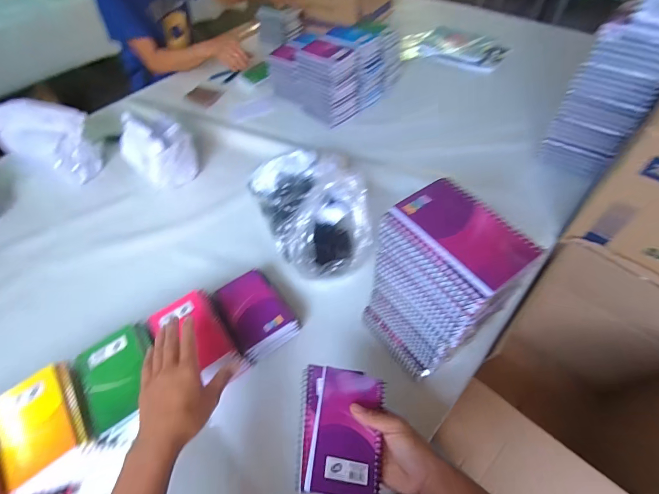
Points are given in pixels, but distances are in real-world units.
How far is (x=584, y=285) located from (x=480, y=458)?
17.21 inches

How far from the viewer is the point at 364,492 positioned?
0.358 metres

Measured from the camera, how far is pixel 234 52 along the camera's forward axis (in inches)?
38.85

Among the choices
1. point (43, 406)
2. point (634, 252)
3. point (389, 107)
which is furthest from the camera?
point (389, 107)

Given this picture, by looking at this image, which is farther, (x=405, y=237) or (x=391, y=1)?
(x=391, y=1)

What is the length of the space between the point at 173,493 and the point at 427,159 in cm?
97.5

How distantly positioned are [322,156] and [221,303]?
14.35 inches

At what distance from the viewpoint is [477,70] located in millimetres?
994

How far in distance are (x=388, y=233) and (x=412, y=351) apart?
0.214 metres

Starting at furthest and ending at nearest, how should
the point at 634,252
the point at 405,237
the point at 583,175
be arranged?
the point at 583,175
the point at 634,252
the point at 405,237

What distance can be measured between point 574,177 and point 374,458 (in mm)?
714

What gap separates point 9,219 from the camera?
823 mm

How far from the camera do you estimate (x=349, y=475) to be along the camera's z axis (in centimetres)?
36.2

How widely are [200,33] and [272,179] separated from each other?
199.8cm

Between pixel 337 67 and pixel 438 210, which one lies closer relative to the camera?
pixel 438 210

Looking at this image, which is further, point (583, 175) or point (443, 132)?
point (443, 132)

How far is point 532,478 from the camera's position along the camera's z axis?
0.536 meters

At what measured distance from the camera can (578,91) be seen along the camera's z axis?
660 millimetres

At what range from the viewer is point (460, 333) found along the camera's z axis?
35.1 centimetres

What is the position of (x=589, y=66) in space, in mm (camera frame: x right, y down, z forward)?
(483, -334, 621)

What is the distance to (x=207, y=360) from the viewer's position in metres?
0.476

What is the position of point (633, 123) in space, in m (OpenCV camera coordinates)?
(0.565, -0.229, 0.622)

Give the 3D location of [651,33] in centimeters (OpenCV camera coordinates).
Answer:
(52.2, -34.6, 54.2)
